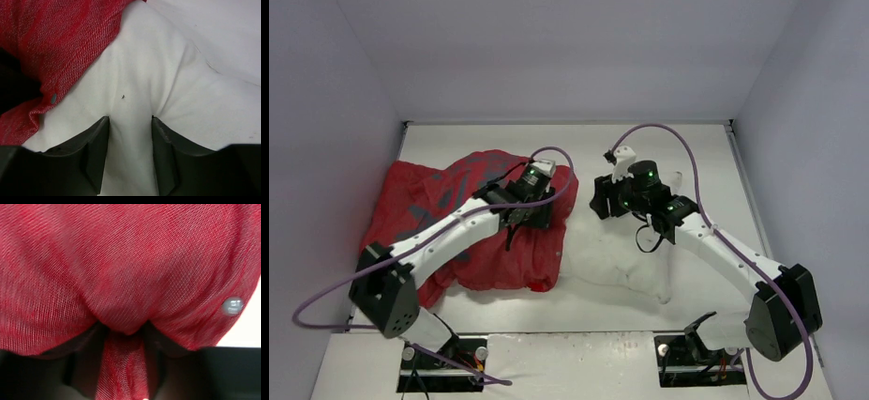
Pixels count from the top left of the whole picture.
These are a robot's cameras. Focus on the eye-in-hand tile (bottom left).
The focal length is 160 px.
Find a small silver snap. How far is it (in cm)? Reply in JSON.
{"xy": [232, 305], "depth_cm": 17.1}
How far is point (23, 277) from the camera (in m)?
0.146
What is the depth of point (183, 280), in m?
0.161
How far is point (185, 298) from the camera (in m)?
0.166
